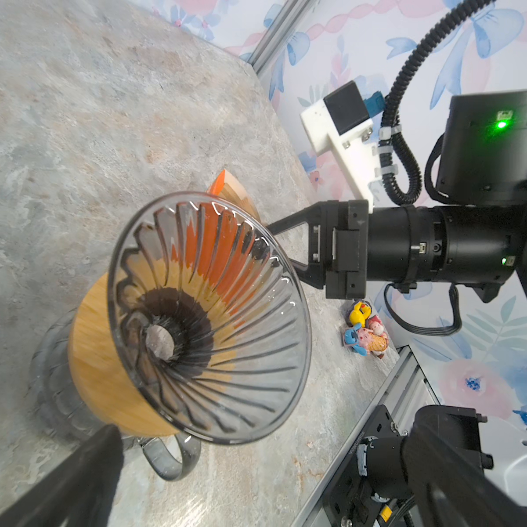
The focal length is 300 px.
If the image were mistakenly rotated a full 360 degrees, which side of centre would the carafe handle land on, left or right?
left
With pixel columns counted from the left edge, is the carafe handle's column minus the centre column negative or positive?
negative
If you slide a sheet of paper up over the printed photo from its bottom edge, which of the dripper or the carafe handle gets hidden first?
the carafe handle
